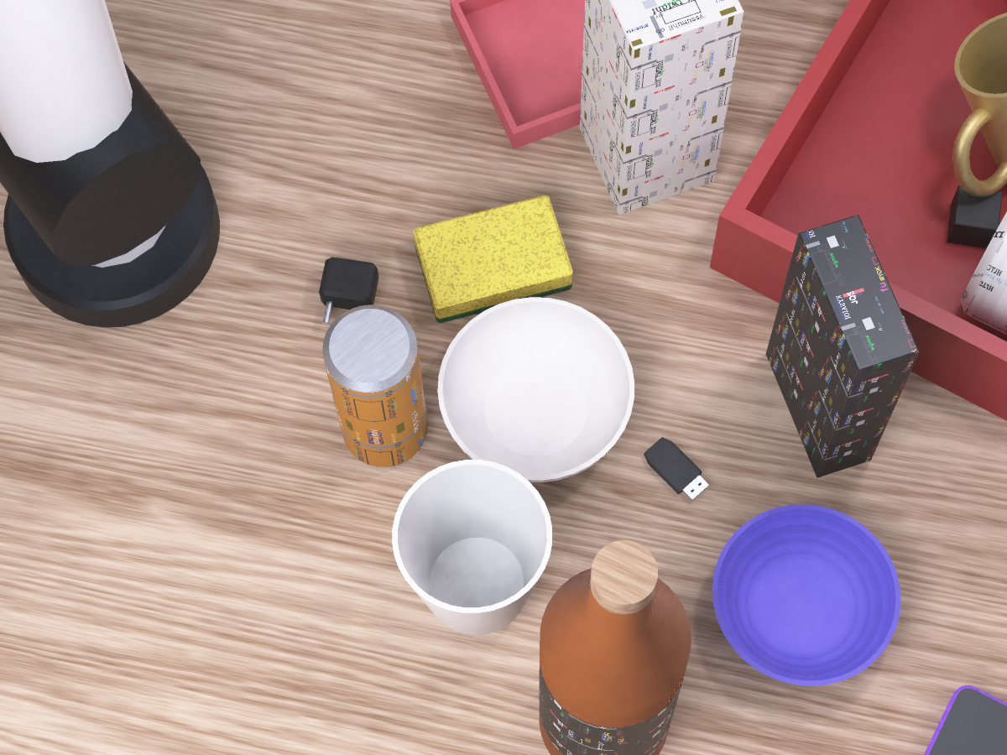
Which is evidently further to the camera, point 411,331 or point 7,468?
point 7,468

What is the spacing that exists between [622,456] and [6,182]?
40.1 cm

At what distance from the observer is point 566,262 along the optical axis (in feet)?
4.246

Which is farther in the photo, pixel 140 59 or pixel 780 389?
pixel 140 59

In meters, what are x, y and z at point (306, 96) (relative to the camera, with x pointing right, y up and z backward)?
(-0.130, 0.185, -1.369)

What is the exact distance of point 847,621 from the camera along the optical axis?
48.36 inches

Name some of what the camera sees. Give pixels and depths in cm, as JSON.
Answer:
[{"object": "box", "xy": [656, 93], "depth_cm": 120.0}, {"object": "bottle", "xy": [612, 657], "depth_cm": 99.5}]

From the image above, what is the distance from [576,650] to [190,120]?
1.725 feet

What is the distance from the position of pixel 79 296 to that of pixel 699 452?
1.291 ft

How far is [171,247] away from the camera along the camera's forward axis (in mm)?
1291

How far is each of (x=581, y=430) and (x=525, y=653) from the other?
14.3 centimetres

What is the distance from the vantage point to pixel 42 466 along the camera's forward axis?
4.186 ft

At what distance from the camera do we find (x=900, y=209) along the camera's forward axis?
1.329m

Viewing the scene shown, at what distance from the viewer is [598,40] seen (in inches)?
47.84

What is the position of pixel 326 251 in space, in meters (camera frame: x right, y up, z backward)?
(-0.113, 0.081, -1.327)

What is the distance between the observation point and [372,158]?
135.2cm

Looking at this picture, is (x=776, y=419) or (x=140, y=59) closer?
(x=776, y=419)

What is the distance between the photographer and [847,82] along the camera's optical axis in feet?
4.476
